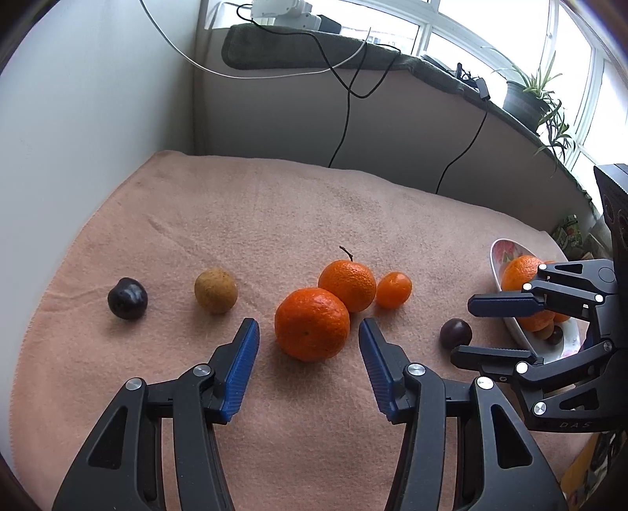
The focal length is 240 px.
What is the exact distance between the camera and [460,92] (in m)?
0.300

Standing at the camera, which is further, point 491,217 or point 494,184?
point 494,184

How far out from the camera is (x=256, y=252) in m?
0.180

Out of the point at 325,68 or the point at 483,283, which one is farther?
the point at 325,68

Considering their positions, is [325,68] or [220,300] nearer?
[220,300]

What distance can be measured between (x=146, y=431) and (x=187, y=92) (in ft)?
1.458

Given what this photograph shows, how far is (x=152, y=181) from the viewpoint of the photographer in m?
0.216

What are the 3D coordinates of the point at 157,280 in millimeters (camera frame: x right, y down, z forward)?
(-107, 13, 146)

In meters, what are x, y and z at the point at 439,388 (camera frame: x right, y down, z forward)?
(0.042, 0.042, 0.062)

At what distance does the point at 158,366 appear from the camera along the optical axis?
10.8cm

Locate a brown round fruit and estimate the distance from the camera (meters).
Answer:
(216, 290), 0.130 meters

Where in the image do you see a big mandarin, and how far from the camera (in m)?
[312, 329], 0.115 m

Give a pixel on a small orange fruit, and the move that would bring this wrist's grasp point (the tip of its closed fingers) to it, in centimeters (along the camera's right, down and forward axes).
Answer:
(393, 290), offset (5.8, -1.5, 2.7)

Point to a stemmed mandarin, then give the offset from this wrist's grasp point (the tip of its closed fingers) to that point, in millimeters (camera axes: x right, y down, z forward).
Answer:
(347,285), offset (23, -20, 10)

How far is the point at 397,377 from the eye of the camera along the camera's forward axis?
7.1 cm

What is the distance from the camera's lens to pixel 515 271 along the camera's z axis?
0.157 meters

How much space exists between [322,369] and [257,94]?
1.331 feet

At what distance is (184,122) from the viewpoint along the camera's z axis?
32.5 centimetres

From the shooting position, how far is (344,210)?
23.7cm

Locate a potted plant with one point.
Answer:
(526, 94)

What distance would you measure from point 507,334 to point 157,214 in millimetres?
346

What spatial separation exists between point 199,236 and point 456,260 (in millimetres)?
244
